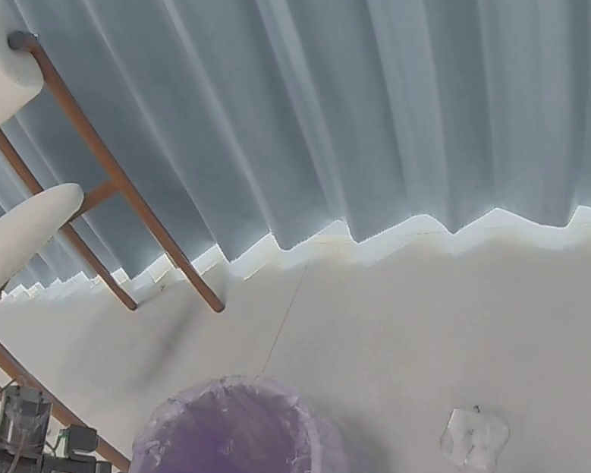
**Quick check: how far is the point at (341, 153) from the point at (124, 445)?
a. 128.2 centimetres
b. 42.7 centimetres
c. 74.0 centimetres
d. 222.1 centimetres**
c

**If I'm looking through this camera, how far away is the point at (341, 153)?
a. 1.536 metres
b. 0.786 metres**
b

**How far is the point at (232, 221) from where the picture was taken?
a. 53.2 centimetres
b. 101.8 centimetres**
b

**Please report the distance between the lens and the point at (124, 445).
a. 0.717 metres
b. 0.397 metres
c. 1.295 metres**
a

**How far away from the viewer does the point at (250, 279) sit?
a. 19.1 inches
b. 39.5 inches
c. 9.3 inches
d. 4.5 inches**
b

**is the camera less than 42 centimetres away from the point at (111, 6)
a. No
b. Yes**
a

